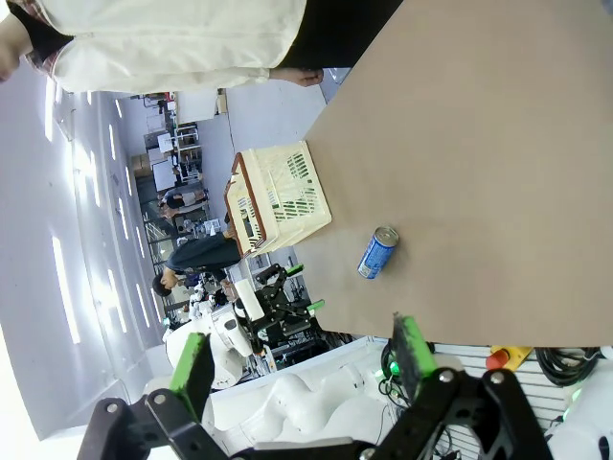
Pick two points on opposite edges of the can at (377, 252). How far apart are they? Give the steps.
Real size: about 5.3 cm
Edge pixels: (367, 247), (389, 258)
Size in the image = sqrt((389 - 367)^2 + (258 - 247)^2) = 25 px
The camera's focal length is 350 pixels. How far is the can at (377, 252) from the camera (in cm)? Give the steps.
Distance = focal length * real size / size in the image = 350 * 5.3 / 25 = 74.2 cm
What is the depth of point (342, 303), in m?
1.037
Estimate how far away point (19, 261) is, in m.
2.064
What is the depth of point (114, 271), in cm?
467.6
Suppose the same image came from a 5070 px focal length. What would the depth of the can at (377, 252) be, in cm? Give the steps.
Distance = focal length * real size / size in the image = 5070 * 5.3 / 25 = 1074.8 cm
